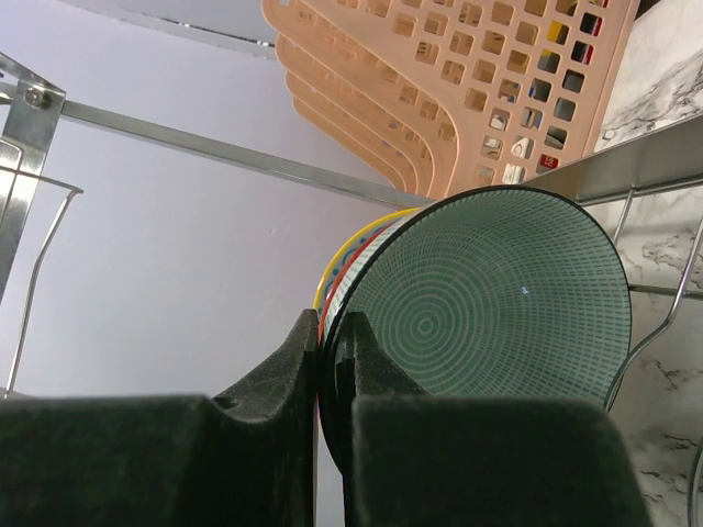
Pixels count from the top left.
Can you estimate how far the spot at (48,470) is from the spot at (151,180)? I need it in cm. Leave out the unit. 68.3
Can you estimate how far the spot at (107,23) is from the spot at (550,68)? I need it in cm. Leave out the unit. 64.6
Can you estimate how far the spot at (457,342) is from the spot at (157,171)? I need it in cm. Leave out the unit. 59.7
